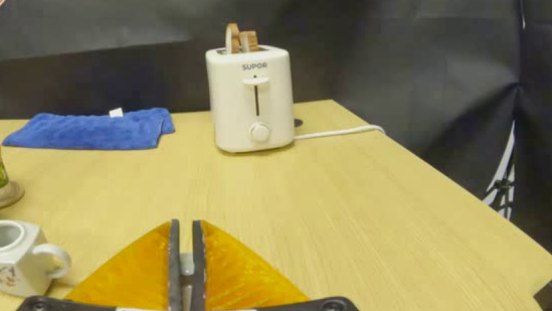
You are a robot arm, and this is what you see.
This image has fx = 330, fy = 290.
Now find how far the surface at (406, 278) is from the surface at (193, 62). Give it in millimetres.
Just about 665 mm.
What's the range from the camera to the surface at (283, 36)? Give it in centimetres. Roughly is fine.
The camera is 70 cm from the surface at (283, 36).
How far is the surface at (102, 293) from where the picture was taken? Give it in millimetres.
It's roughly 85 mm from the lens.
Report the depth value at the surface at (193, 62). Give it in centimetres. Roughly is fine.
It's about 71 cm away.
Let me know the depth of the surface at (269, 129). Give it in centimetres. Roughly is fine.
I'd estimate 51 cm.
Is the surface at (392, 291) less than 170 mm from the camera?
No
